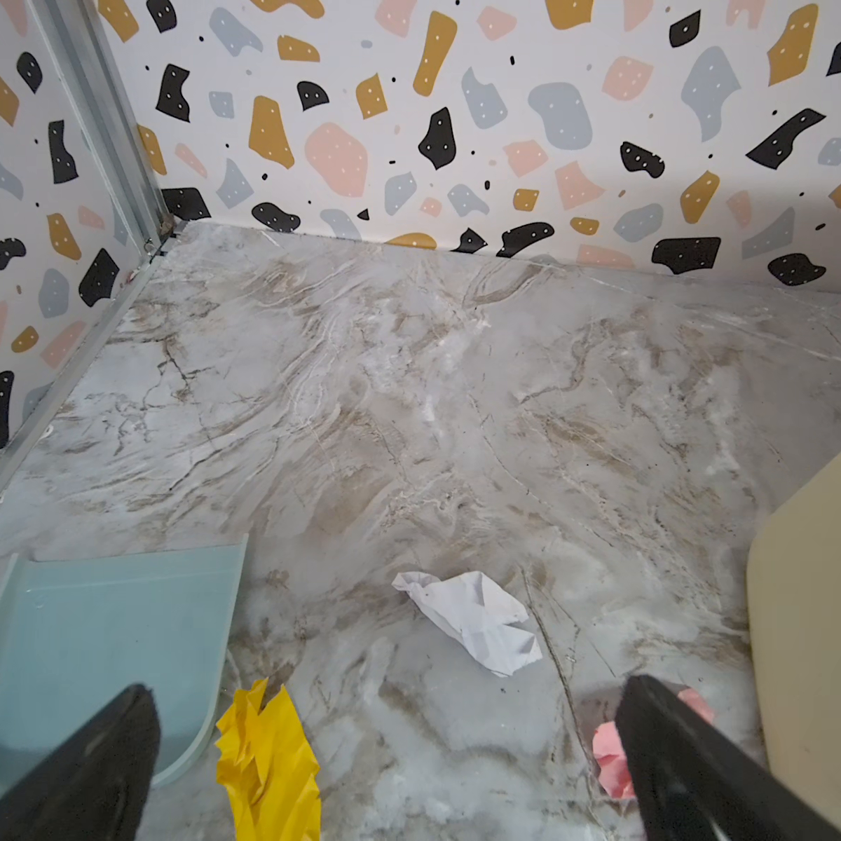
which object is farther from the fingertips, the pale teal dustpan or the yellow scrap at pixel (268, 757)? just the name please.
the pale teal dustpan

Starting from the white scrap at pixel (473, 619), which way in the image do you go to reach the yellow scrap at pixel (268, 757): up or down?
down

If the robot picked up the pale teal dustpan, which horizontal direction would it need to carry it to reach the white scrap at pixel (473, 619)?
right

